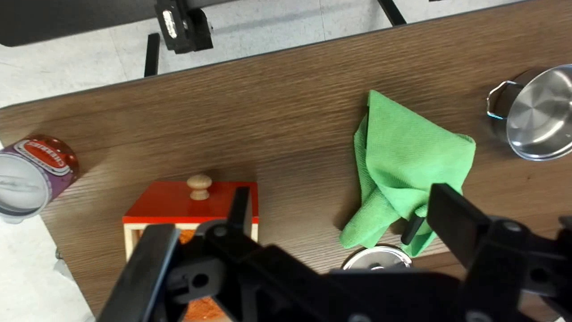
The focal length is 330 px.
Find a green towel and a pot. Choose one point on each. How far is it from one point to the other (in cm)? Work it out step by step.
Green towel: at (413, 157), depth ~ 30.7 cm
Pot: at (538, 114), depth ~ 35.4 cm
Gap in the image plane ~ 15.9 cm
Depth gap = 35.4 - 30.7 = 4.7 cm
Straight-line distance = sqrt(gap in the image plane**2 + depth gap**2) = sqrt(15.9**2 + 4.7**2) = 16.6 cm
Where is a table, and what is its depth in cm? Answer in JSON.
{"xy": [223, 116], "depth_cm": 35.0}
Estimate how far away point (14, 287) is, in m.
1.319
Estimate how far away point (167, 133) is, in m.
0.354
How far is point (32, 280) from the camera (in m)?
1.310
